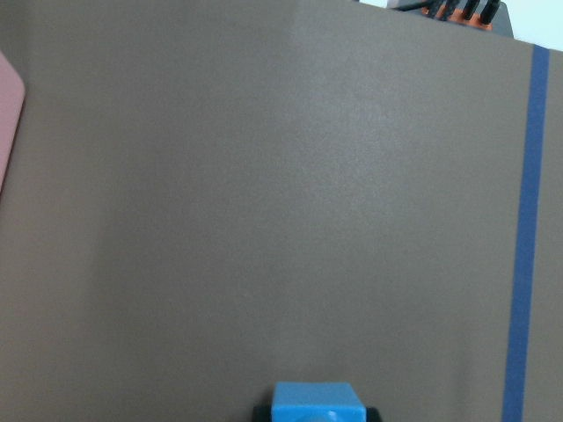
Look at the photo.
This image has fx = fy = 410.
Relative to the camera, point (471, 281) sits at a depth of 0.199 metres.
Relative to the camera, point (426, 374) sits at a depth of 0.187 metres.
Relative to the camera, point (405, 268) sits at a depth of 0.197 metres.
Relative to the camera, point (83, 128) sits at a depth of 0.196 metres.
